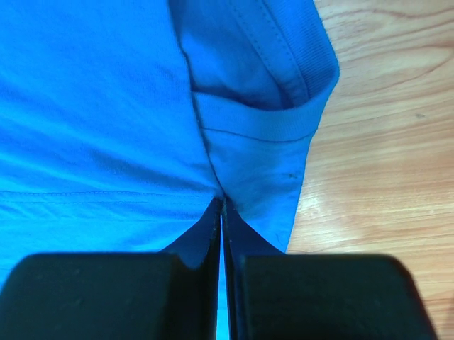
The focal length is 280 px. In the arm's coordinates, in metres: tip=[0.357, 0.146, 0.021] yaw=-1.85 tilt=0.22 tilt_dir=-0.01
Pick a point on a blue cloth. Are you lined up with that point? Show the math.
Blue cloth: at (145, 110)
Where the gripper would land: (222, 203)
Offset right in the picture ≈ -0.032 m
Offset up in the picture ≈ 0.056 m
Picture right, in the arm's axes = (cos(yaw), sin(yaw)) = (cos(-1.85), sin(-1.85)) = (-0.276, -0.961)
Picture up, in the arm's axes = (-sin(yaw), cos(yaw)) = (0.961, -0.276)
Move = offset right × picture right + offset up × picture up = -0.032 × (-0.276, -0.961) + 0.056 × (0.961, -0.276) = (0.063, 0.015) m
Target = tip + move = (0.357, 0.146) + (0.063, 0.015) = (0.420, 0.161) m
Distance to move = √(0.063² + 0.015²) = 0.065 m
Lined up (within 0.02 m)? 0.065 ≥ 0.02, so no
